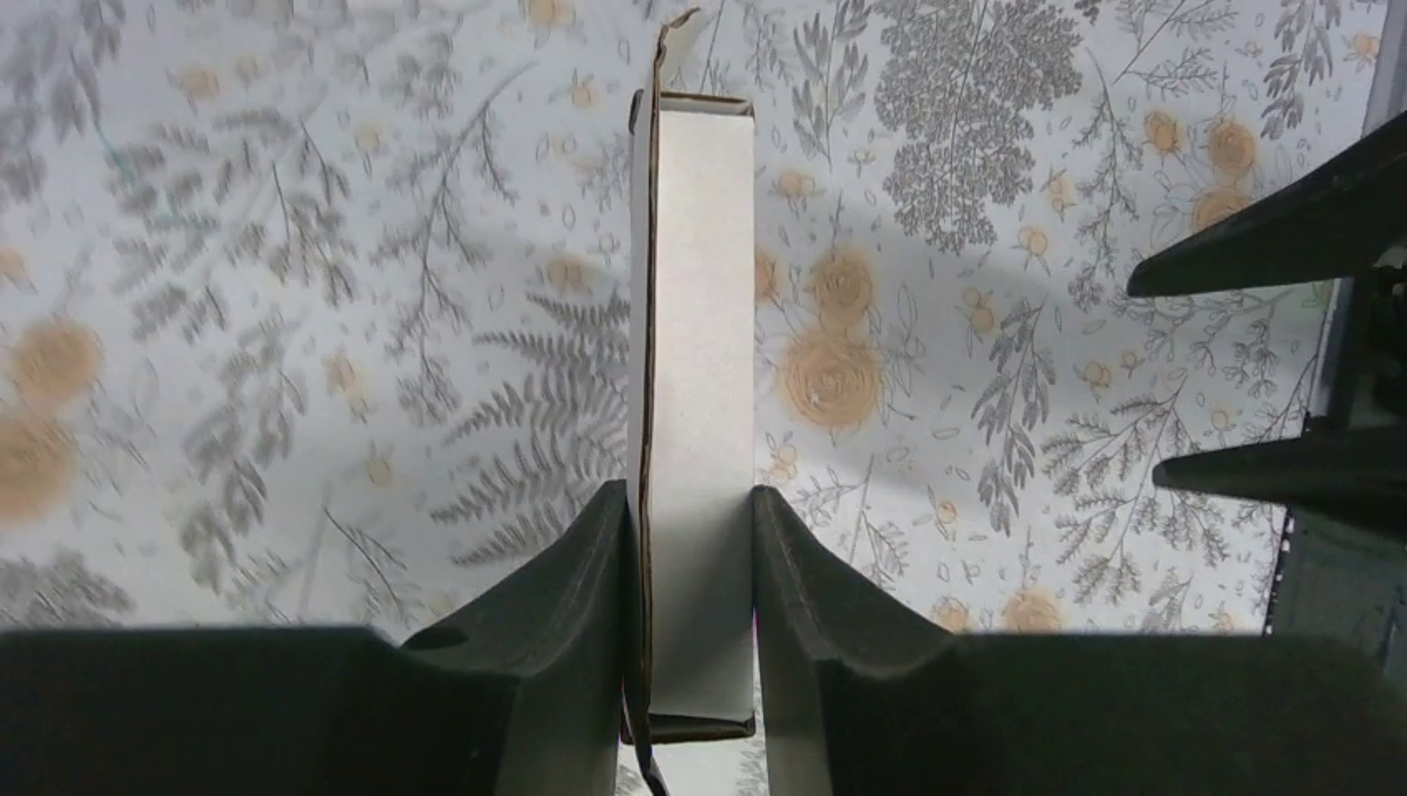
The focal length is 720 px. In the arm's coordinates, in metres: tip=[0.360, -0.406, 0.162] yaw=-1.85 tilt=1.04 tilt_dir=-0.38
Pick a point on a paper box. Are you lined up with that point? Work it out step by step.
Paper box: at (691, 131)
Going straight down, the gripper lands at: (696, 494)
Gap right in the image ~ -0.004 m
Gap up in the image ~ 0.075 m
Image right, in the arm's axes = (cos(yaw), sin(yaw)) = (cos(-1.85), sin(-1.85)) = (-0.276, -0.961)
Image up, in the arm's axes = (-sin(yaw), cos(yaw)) = (0.961, -0.276)
Move = gap right * image right + gap up * image up = -0.004 * (-0.276, -0.961) + 0.075 * (0.961, -0.276) = (0.073, -0.017) m
New position = tip + move = (0.360, -0.406) + (0.073, -0.017) = (0.433, -0.423) m
Distance to move = sqrt(0.073**2 + (-0.017)**2) = 0.075 m
Lined up (within 0.02 m)? 0.075 >= 0.02, so no
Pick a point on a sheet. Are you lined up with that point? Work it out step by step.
Sheet: at (314, 302)
Going straight down, the gripper lands at: (696, 494)
Gap right in the image ~ -0.133 m
Gap up in the image ~ 0.079 m
Image right, in the arm's axes = (cos(yaw), sin(yaw)) = (cos(-1.85), sin(-1.85)) = (-0.276, -0.961)
Image up, in the arm's axes = (-sin(yaw), cos(yaw)) = (0.961, -0.276)
Move = gap right * image right + gap up * image up = -0.133 * (-0.276, -0.961) + 0.079 * (0.961, -0.276) = (0.113, 0.106) m
New position = tip + move = (0.360, -0.406) + (0.113, 0.106) = (0.473, -0.300) m
Distance to move = sqrt(0.113**2 + 0.106**2) = 0.155 m
Lined up (within 0.02 m)? 0.155 >= 0.02, so no
